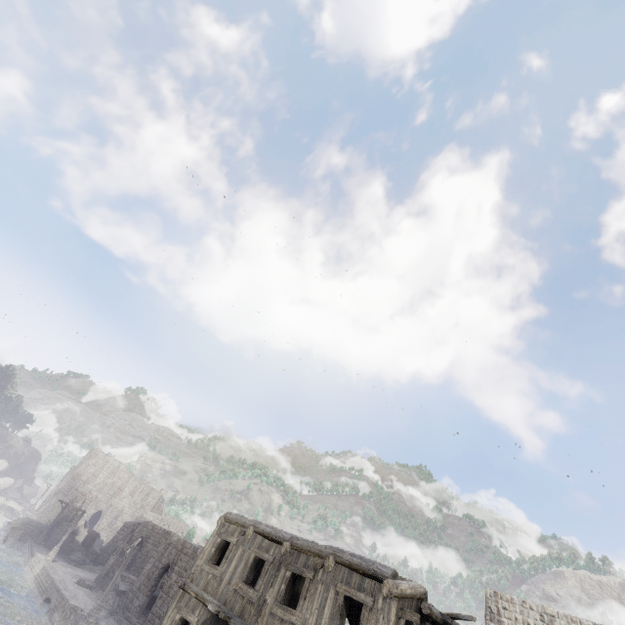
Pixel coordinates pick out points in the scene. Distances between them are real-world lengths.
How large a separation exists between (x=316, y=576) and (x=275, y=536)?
2.57m

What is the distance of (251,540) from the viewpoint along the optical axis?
13383 millimetres

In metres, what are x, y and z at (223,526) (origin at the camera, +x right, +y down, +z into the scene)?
(-4.20, 10.07, 14.69)

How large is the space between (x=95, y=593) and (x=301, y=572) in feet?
108

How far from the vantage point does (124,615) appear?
2695cm

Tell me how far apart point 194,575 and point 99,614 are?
18.0 m

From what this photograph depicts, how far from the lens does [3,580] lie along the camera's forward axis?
28453 mm

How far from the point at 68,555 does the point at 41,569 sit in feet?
42.8

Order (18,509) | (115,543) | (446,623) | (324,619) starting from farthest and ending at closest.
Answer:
(18,509)
(115,543)
(446,623)
(324,619)

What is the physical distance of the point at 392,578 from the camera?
31.9 ft

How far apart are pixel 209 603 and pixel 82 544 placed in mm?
49735

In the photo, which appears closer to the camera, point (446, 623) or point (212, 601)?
point (446, 623)

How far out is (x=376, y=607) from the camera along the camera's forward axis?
9.32 metres

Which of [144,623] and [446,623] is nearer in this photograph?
[446,623]

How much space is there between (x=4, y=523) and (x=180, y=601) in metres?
50.8

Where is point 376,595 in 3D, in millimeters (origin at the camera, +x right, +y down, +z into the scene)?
(1956, 8644, 9555)

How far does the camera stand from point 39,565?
101 feet

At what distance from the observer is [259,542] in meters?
13.1

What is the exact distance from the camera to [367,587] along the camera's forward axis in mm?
9836

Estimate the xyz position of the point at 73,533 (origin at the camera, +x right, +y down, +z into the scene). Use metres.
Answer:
(-37.42, 34.66, 48.97)

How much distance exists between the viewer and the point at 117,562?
33.9 m

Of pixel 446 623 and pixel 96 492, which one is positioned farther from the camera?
pixel 96 492

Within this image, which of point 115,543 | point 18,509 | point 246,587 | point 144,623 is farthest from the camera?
point 18,509
